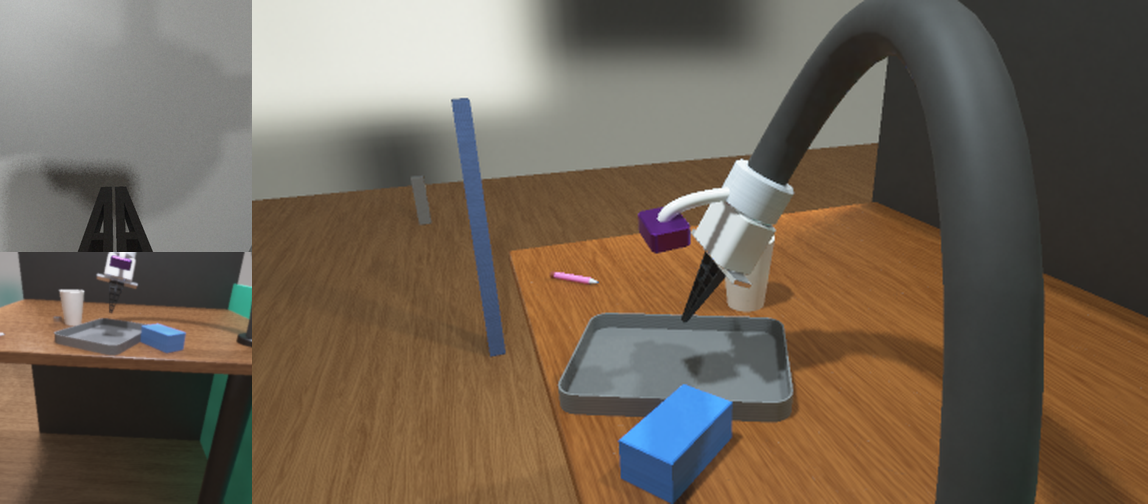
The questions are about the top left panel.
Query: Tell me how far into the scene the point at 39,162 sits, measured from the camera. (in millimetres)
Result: 171 millimetres
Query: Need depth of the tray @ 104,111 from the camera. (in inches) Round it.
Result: 7 inches
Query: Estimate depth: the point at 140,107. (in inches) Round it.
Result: 7 inches
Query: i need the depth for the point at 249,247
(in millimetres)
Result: 197 millimetres
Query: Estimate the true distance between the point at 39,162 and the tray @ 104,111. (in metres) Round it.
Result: 0.04 metres
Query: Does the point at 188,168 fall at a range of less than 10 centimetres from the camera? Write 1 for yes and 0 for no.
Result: 0
